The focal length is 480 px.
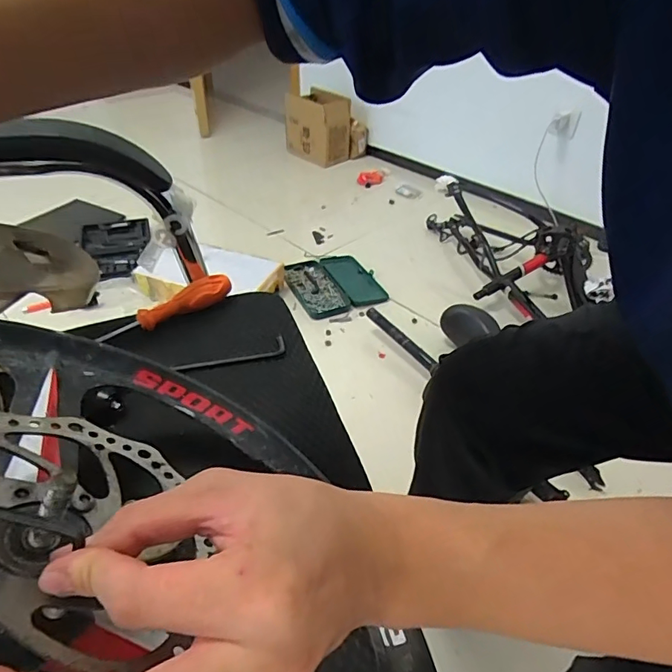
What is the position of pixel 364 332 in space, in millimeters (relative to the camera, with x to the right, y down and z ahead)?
(72, -9, 1235)

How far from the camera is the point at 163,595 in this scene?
143 millimetres

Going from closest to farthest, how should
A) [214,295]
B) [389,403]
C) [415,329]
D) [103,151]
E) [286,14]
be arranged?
[286,14] < [103,151] < [214,295] < [389,403] < [415,329]

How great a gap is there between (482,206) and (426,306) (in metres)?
0.606

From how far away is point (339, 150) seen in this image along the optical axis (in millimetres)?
2062

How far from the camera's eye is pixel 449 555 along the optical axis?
199 millimetres

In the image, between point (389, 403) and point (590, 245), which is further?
point (590, 245)

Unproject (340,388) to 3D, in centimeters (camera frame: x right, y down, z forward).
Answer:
(1.0, 12.1, 110.5)

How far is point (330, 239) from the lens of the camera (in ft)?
5.231

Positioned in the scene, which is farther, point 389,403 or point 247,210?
point 247,210

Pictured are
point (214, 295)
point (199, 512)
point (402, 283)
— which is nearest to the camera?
point (199, 512)

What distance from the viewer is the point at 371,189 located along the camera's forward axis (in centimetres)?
188.3

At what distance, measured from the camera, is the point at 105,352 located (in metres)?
0.368

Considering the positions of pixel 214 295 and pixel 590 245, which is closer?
pixel 214 295

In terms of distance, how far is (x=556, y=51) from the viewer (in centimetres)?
27.1

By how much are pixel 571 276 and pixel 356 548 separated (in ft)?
4.183

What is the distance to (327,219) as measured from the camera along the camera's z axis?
1.689 meters

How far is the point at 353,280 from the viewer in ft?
4.621

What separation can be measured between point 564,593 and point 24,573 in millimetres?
209

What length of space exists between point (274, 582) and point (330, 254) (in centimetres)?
139.8

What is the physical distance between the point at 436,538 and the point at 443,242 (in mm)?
1488

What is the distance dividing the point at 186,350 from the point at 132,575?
1.127 feet

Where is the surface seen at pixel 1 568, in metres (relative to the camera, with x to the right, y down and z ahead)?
(-0.119, 0.083, 0.171)
